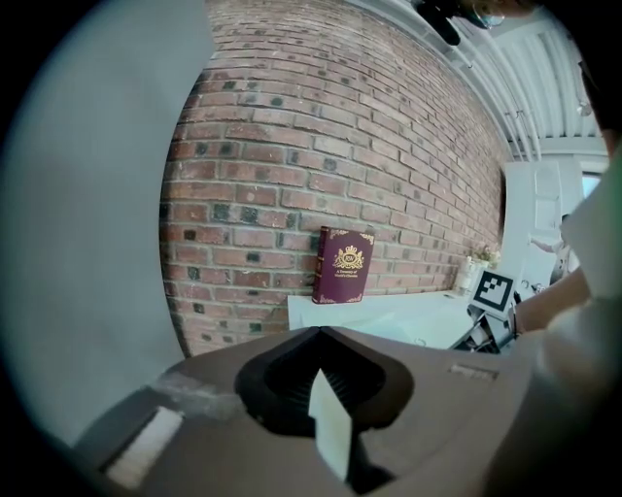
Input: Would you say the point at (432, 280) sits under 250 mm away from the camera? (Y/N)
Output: N.
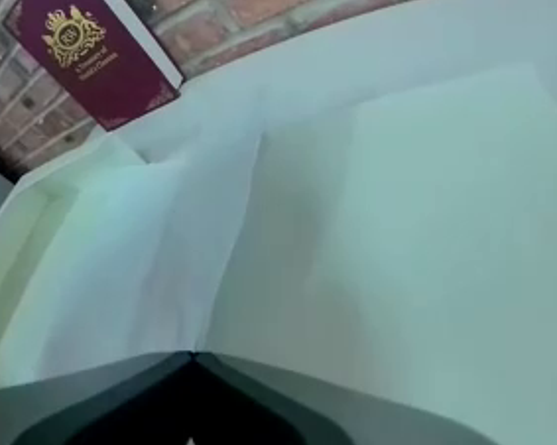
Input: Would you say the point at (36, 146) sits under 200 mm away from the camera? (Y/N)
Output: N.
